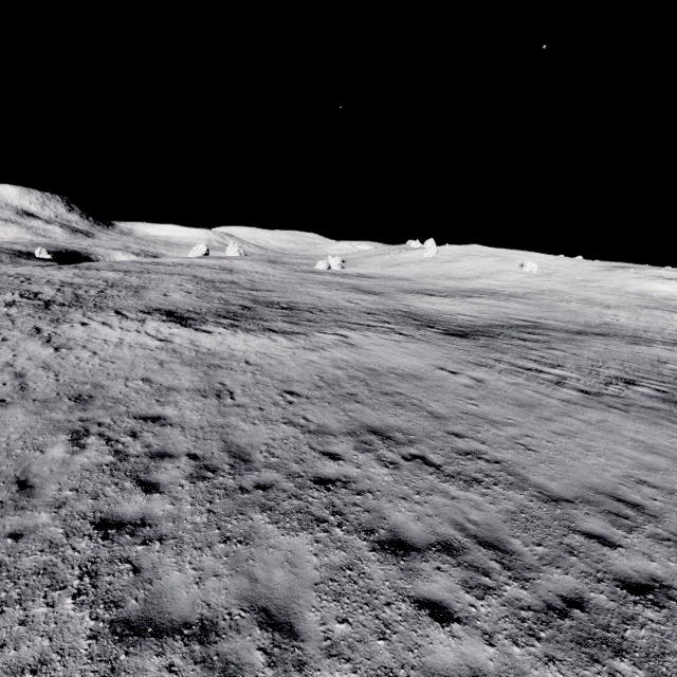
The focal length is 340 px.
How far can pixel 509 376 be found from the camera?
16.5 metres

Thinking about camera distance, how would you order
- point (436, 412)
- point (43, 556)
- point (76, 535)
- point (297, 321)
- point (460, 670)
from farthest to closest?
point (297, 321) → point (436, 412) → point (76, 535) → point (43, 556) → point (460, 670)

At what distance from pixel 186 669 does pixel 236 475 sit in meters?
3.69

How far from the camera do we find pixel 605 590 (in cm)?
566

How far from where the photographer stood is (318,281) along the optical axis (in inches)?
2136

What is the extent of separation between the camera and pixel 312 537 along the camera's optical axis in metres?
6.18

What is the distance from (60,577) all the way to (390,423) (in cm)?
815

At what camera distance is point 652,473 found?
924 centimetres

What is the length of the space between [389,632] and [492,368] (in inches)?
585

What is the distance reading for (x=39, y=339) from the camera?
1572 cm

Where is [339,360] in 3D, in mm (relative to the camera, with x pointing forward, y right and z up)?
(16609, 26, -1064)

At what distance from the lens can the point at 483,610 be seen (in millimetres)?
5148

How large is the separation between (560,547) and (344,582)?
14.0ft

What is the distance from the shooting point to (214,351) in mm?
16203

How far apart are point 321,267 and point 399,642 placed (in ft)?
243

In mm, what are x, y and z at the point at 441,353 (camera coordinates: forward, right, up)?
(19438, 5922, -881)

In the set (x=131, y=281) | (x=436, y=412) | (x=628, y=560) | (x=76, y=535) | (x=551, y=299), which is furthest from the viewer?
(x=551, y=299)

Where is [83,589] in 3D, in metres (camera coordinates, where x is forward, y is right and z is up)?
(4.94, -3.73, -3.66)

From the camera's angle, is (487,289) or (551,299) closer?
(551,299)

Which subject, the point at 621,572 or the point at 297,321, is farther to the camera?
the point at 297,321

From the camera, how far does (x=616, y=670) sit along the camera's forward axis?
4.53 metres

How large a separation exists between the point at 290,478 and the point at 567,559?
5582mm

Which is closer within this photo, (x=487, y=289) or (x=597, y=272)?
(x=487, y=289)
